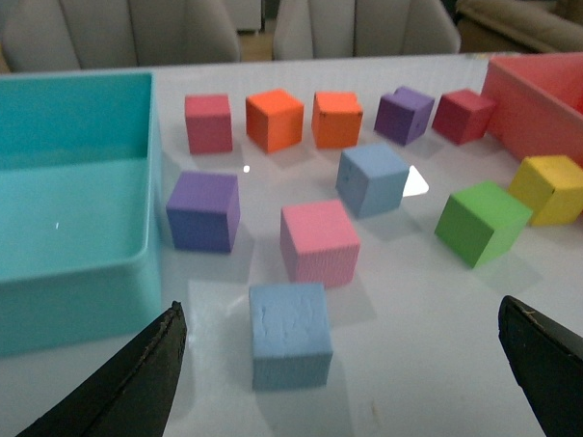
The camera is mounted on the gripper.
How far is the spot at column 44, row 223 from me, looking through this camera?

Around 0.419 m.

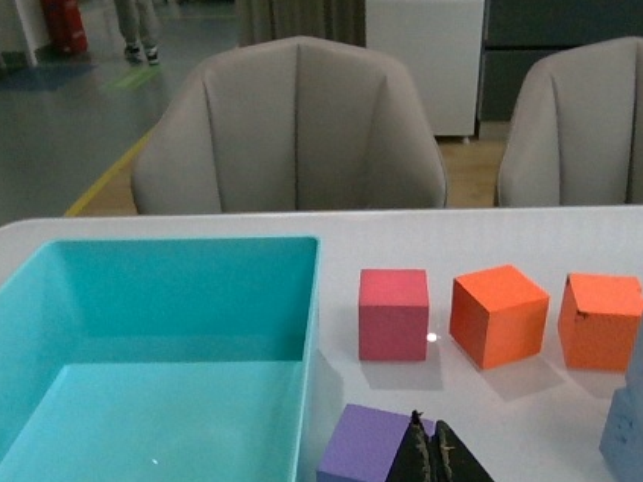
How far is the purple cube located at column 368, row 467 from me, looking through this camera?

Around 0.335 m.

